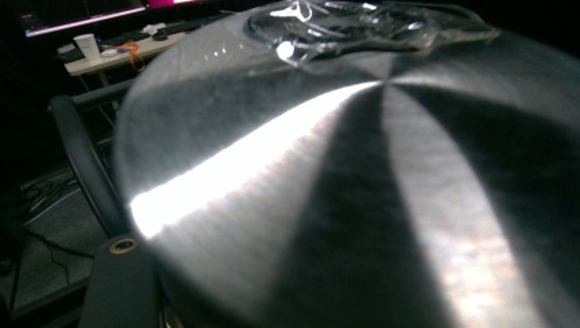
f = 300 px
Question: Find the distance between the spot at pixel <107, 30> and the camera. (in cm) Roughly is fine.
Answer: Its depth is about 168 cm.

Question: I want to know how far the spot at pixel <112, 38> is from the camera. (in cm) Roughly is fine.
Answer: 155 cm or so.

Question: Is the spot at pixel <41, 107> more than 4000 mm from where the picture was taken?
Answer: no

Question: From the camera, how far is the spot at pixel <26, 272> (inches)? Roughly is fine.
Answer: The camera is 53 in from the spot at pixel <26, 272>.

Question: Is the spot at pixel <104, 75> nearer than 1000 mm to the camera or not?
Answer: no

